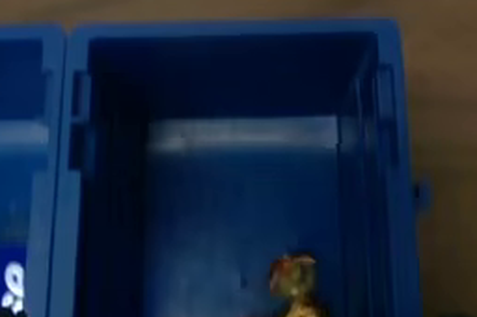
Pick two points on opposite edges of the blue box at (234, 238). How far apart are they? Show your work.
Physical size ≈ 9.7 cm
Endpoints: (55, 239), (415, 237)
Size in pixels = √((415 - 55)² + (239 - 237)²) = 360 px
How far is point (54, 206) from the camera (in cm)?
16.9
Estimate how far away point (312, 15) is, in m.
0.27
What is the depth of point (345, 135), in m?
0.23
